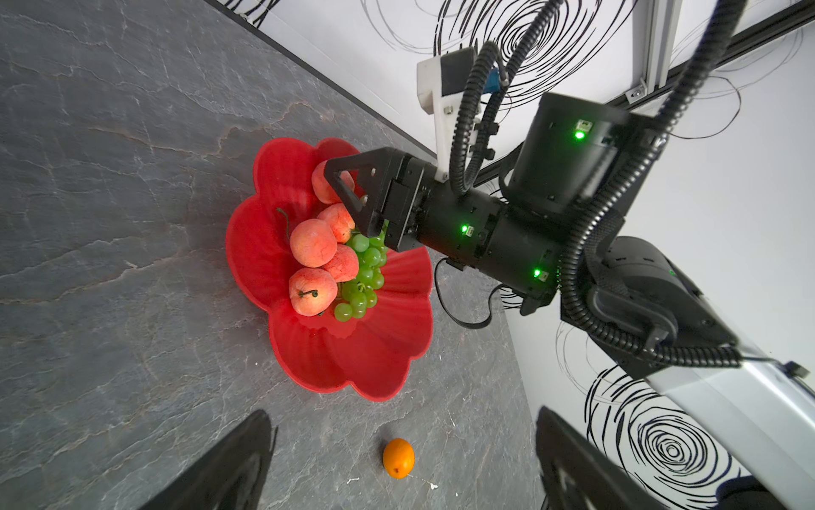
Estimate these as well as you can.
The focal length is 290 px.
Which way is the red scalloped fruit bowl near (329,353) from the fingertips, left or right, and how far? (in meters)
Close to 0.069 m left.
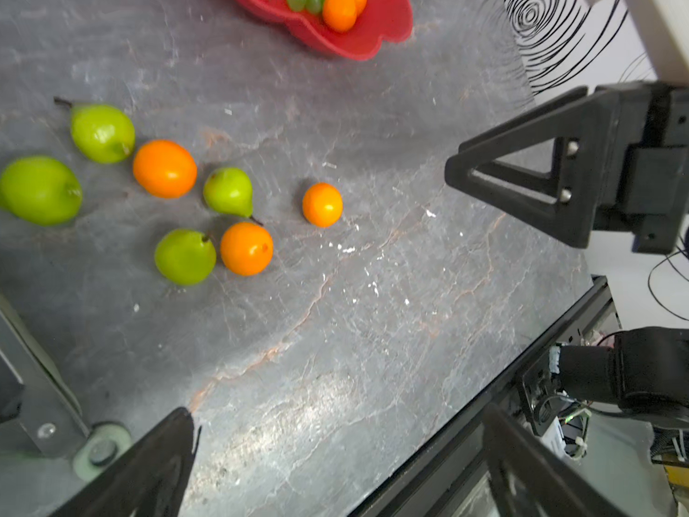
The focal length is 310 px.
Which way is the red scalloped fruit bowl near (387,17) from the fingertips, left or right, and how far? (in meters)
Close to 0.049 m right.
